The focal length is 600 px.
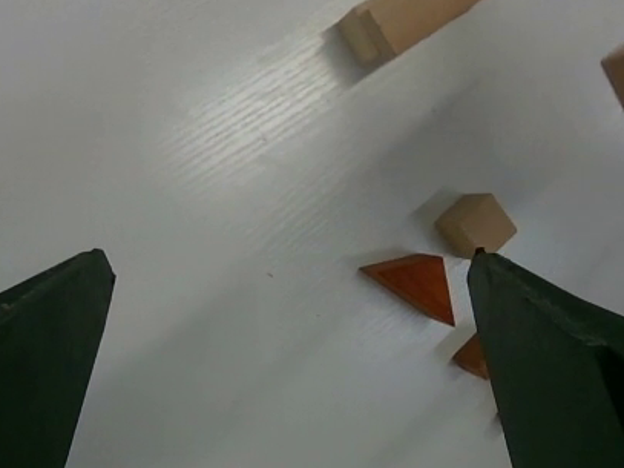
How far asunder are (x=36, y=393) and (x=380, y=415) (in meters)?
0.280

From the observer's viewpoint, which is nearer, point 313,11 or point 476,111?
point 313,11

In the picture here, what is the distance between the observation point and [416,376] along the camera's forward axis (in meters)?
0.374

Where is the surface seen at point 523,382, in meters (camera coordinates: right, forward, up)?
(0.040, 0.115, -0.028)

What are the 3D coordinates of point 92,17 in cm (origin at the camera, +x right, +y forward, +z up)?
(-11.8, 31.4, 11.6)

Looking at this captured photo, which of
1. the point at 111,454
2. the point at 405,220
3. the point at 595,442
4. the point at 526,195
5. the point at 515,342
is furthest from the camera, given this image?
the point at 526,195

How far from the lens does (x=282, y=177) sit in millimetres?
346

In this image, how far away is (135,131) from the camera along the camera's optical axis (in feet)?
1.058

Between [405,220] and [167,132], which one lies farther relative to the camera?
[405,220]

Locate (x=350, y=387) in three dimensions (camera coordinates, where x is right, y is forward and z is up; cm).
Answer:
(2.3, 36.2, -9.0)

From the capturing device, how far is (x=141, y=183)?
324 mm

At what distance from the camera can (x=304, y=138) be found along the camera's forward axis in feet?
1.145

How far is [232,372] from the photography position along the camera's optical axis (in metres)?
0.342

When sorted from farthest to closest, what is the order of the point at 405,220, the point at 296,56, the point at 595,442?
the point at 405,220
the point at 296,56
the point at 595,442

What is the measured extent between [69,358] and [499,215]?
280 mm

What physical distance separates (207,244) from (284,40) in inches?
4.95

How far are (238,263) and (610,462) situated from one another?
0.892ft

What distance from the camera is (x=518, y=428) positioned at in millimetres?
119

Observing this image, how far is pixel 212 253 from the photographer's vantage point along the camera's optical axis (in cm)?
33.7

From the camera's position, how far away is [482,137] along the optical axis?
0.382 m

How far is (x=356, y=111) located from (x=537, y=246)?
0.497 ft

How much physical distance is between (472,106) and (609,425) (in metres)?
0.323

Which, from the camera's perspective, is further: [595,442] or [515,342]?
[515,342]
